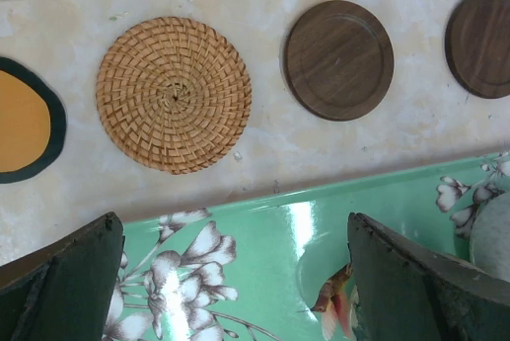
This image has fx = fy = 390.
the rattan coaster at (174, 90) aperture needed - 10.6 centimetres.
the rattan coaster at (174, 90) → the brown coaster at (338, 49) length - 12.8 centimetres.
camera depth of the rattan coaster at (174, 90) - 26.8 centimetres.
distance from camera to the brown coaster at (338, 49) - 29.0 centimetres.
